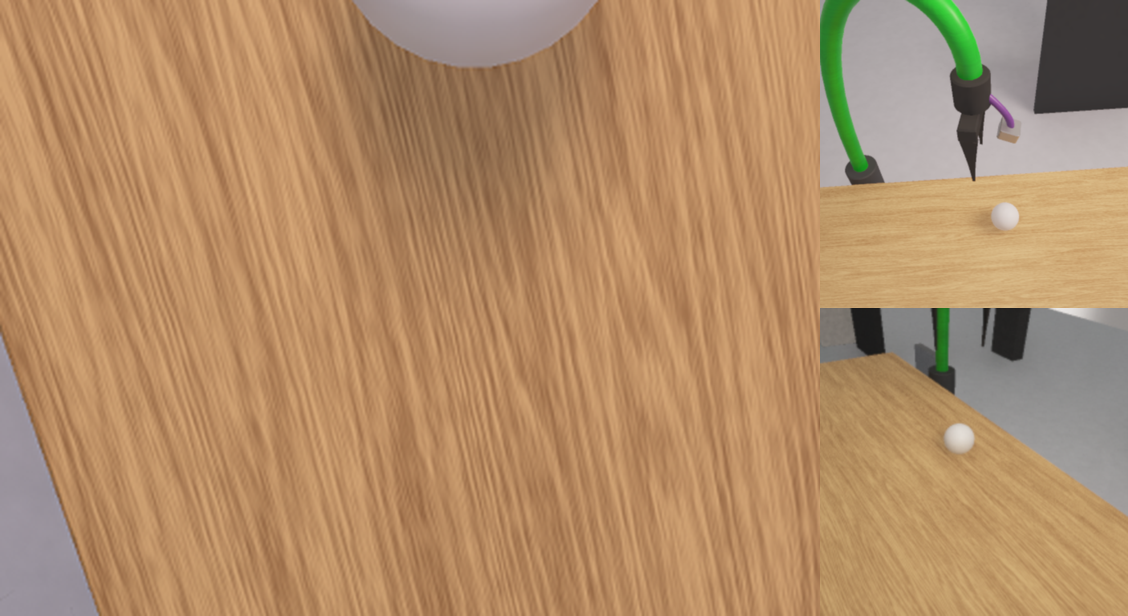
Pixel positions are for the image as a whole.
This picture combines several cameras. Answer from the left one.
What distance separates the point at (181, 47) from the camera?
0.299m.
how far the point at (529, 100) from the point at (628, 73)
0.027m.
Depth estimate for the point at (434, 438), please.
0.332m.
